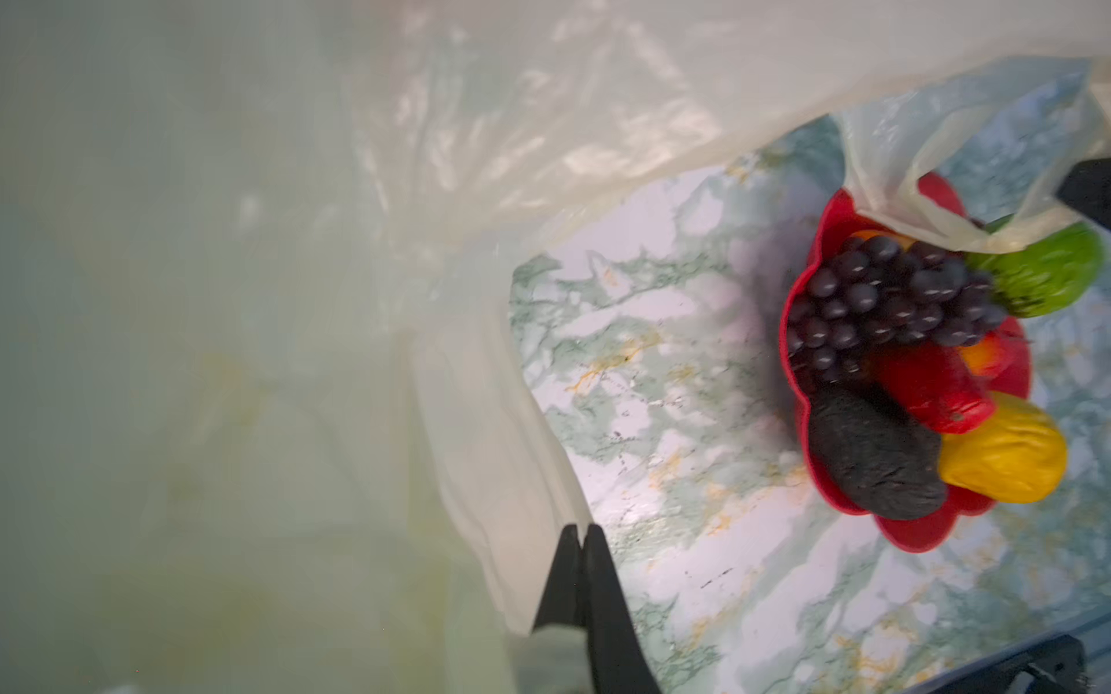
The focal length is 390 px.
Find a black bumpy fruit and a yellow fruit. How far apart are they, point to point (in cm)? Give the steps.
Black bumpy fruit: at (871, 457), depth ~ 23.5 cm
Yellow fruit: at (1003, 459), depth ~ 25.8 cm
Gap in the image plane ~ 10.6 cm
Depth gap = 25.8 - 23.5 = 2.3 cm
Distance = sqrt(gap in the image plane**2 + depth gap**2) = sqrt(10.6**2 + 2.3**2) = 10.8 cm
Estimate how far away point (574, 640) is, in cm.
6.2
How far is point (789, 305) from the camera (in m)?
0.247
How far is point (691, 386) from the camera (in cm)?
27.8
